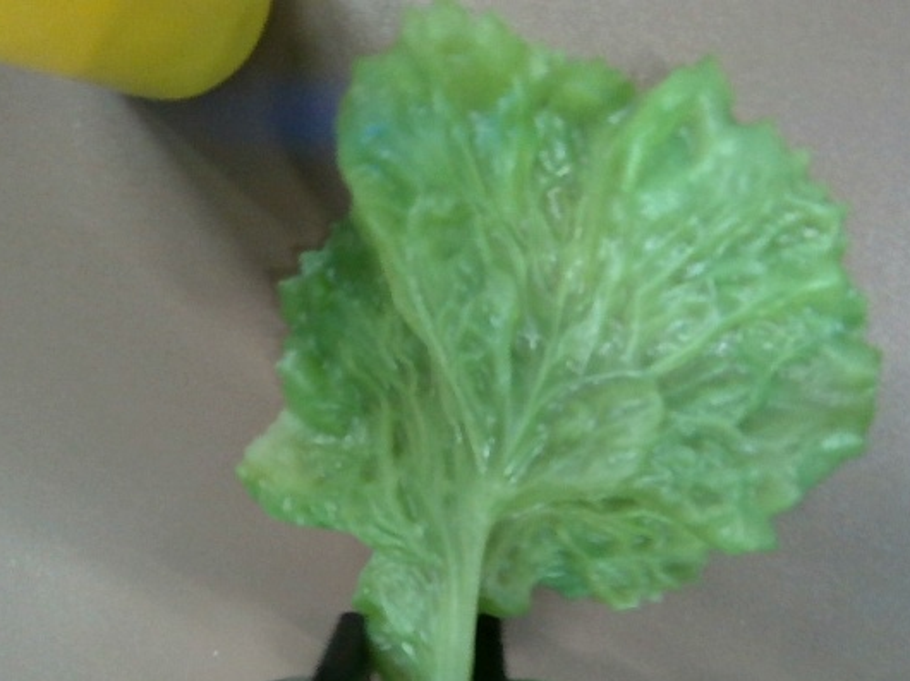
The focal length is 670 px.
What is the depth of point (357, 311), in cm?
12.6
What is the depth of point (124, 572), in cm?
17.5
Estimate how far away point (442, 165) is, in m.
0.11
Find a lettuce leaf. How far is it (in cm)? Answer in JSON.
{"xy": [581, 395], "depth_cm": 11.3}
